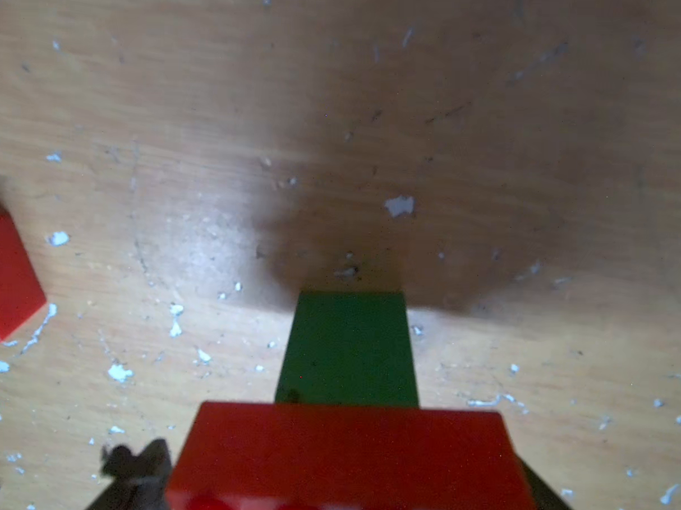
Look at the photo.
1. How do I get my jaws over to the green brick @ x=347, y=363? Need all three directions. No need to be exact. Reply in plain English.
It's 1 cm to the right, 2 cm up and 1 cm forward.
